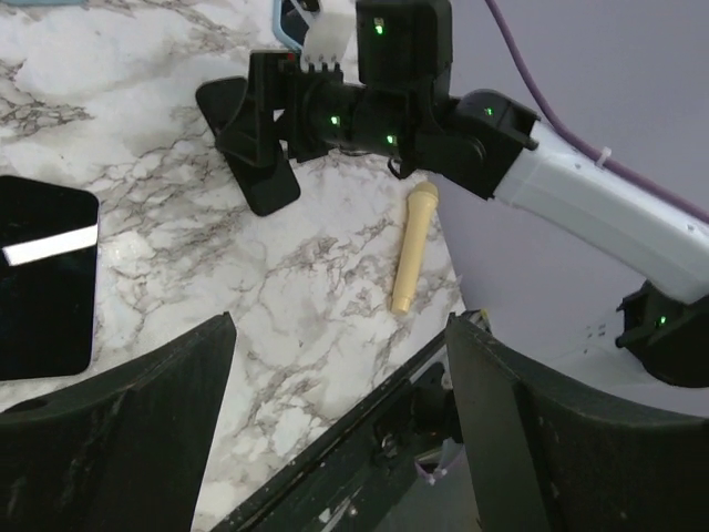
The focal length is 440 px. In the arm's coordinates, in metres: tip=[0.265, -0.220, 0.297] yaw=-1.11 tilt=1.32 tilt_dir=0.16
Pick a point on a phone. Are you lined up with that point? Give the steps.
Phone: pixel (48, 221)
Spot straight below the gripper: (69, 370)
Gap right in the picture ≈ -0.035 m
Gap up in the picture ≈ 0.108 m
Picture right, in the arm's axes = (cos(yaw), sin(yaw)) = (cos(-1.11), sin(-1.11)) = (0.445, -0.896)
Picture up, in the arm's axes = (-sin(yaw), cos(yaw)) = (0.896, 0.445)
Move = gap right * picture right + gap up * picture up = -0.035 * (0.445, -0.896) + 0.108 * (0.896, 0.445) = (0.081, 0.079) m
Target = tip + move = (0.265, -0.220) + (0.081, 0.079) = (0.346, -0.141) m
Distance to move = sqrt(0.081^2 + 0.079^2) = 0.113 m
Lined up (within 0.02 m)? 0.113 >= 0.02, so no
